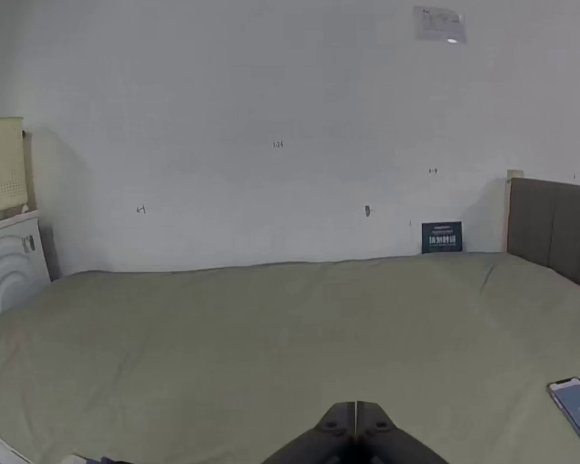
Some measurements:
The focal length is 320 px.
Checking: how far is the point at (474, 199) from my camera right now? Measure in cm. 117.8 cm
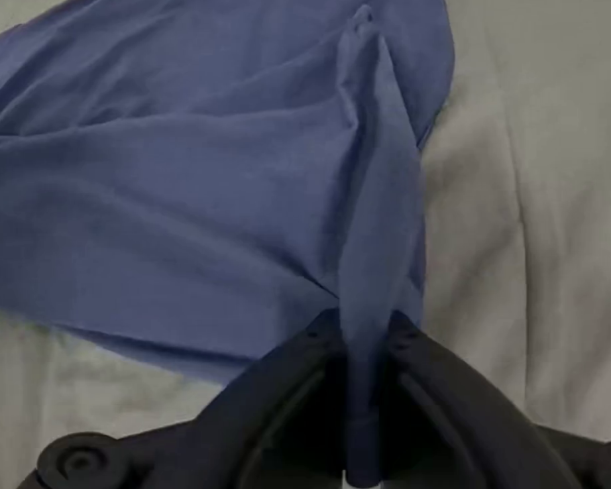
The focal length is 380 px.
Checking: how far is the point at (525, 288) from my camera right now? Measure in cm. 14.0 cm
